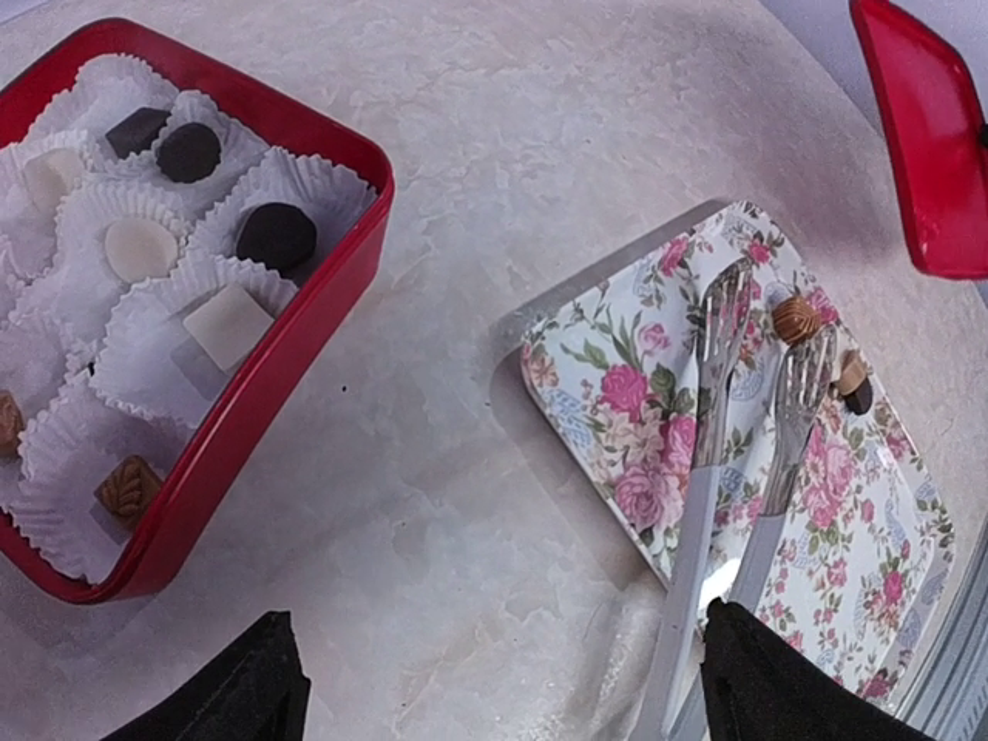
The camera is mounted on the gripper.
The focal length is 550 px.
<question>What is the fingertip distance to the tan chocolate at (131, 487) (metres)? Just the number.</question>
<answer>0.141</answer>
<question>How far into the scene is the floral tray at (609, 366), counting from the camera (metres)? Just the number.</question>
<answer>0.247</answer>
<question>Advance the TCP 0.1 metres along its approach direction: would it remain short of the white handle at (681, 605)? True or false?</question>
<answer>false</answer>
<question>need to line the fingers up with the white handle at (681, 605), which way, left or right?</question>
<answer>right</answer>
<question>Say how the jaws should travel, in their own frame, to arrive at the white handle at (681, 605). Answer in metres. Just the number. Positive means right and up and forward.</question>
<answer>0.071, -0.077, 0.068</answer>
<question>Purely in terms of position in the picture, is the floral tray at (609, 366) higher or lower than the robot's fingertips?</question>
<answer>higher</answer>
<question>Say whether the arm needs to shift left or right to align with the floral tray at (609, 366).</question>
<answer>right</answer>
